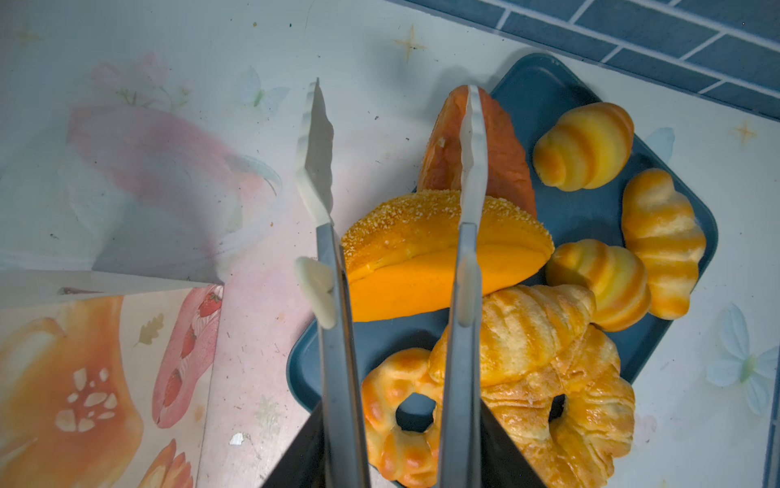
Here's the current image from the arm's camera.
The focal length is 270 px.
How far in the gripper's pointing direction does the oval loaf at (405, 253) lie beyond the fingertips? (Unit: centimetres) -> 8.5 cm in the pointing direction.
Forward distance along the gripper's pointing direction, fingertips to the dark blue tray at (549, 84)? (Unit: centimetres) -> The dark blue tray at (549, 84): 25.3 cm.
What side-to-side motion aligns the claw with the oval loaf at (405, 253)? (Unit: centimetres) -> 0.7 cm right.
Check: the dark blue tray at (549, 84) lies to the left of the end effector? -> Nope
